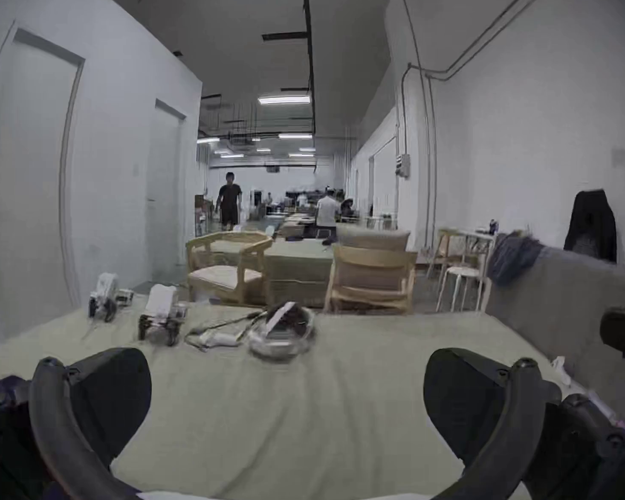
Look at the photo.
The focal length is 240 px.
**Find the distance between pixel <475, 174> and the camera. No need to be exact.**
approx. 2.8 m

**Which is farther from the spot the photo was taken from, pixel <268, 254> or pixel <479, 198>?**
pixel <479, 198>

**Compute the depth of pixel <167, 148> in camera coordinates. No need to be exact.**
approx. 2.7 m

**What's farther from the viewpoint: pixel <459, 223> or pixel <352, 90>?**
pixel <352, 90>

**Checking: how far is pixel <121, 252> from my camera right now? No need to be exact.**
approx. 2.0 m

**Distance between pixel <352, 90> and pixel <268, 254> please
No need to be exact.**
approx. 7.7 m

**dist pixel <167, 148> to pixel <479, 198>? No need to be exact.**
approx. 4.3 m

**Tell me the distance between pixel <475, 174> and pixel <121, 252>. No need to be exact.**
approx. 4.5 m

